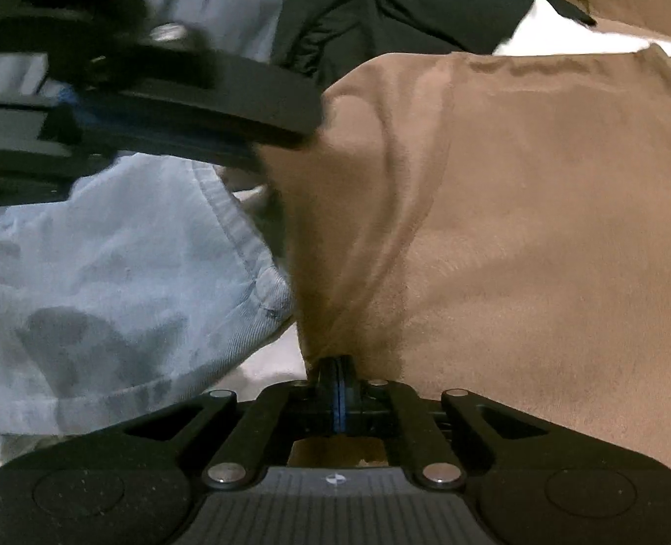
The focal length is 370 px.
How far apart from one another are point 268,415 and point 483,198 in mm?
130

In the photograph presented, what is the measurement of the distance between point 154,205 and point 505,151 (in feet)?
0.645

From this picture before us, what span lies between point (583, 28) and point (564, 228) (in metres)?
0.223

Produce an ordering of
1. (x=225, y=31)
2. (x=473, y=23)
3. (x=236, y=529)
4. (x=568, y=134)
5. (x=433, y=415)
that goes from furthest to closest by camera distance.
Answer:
(x=225, y=31), (x=473, y=23), (x=568, y=134), (x=433, y=415), (x=236, y=529)

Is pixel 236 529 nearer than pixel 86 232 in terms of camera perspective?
Yes

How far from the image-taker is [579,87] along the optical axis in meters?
0.169

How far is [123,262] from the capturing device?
186 mm

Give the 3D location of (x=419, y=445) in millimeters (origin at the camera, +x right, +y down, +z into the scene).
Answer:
(16, 34, 64)

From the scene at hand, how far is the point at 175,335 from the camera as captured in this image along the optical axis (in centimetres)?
16.4

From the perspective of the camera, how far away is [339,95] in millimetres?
192

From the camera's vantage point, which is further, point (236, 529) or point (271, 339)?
point (271, 339)

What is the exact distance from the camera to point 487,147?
16.6cm

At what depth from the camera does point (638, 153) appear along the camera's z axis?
13.0cm

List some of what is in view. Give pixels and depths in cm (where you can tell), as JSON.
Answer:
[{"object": "shirt", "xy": [111, 286], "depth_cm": 18.1}, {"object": "brown T-shirt", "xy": [538, 222]}]

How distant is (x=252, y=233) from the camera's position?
0.172 meters

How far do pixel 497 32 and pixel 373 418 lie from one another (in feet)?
0.896

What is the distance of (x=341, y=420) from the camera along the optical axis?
91mm

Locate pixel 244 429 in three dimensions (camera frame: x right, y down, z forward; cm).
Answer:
(-1.9, 3.3, 7.0)
